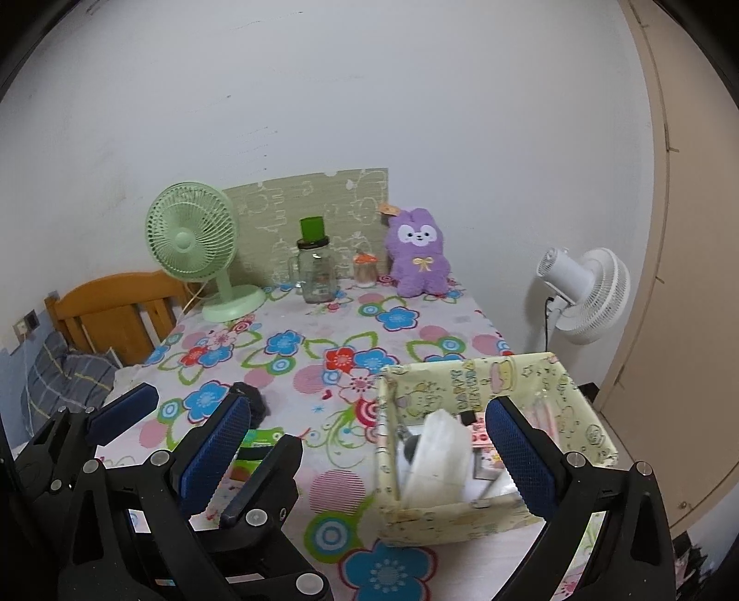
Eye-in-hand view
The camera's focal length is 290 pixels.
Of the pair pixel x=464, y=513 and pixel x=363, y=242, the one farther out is pixel x=363, y=242.
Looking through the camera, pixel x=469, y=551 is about 7.0 inches away.
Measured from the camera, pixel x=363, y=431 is 12.7 inches away.
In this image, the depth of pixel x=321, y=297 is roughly 24.6 inches.
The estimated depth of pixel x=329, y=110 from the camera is 21.5 inches.
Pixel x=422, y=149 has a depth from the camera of 23.8 inches.
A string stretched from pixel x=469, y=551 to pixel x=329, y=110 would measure 32.1 inches.
